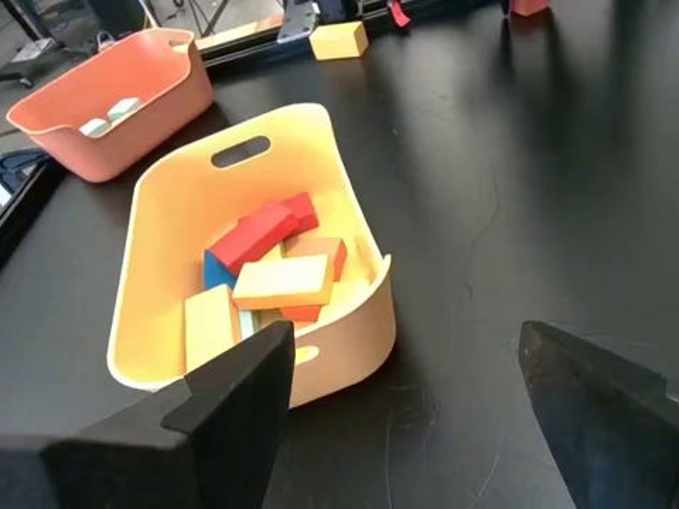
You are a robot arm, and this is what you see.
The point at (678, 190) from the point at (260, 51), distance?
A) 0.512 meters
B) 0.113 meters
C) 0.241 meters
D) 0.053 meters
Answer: A
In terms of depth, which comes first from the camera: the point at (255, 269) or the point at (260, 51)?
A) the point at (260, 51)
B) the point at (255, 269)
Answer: B
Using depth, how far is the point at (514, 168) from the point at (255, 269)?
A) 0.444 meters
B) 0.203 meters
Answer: B
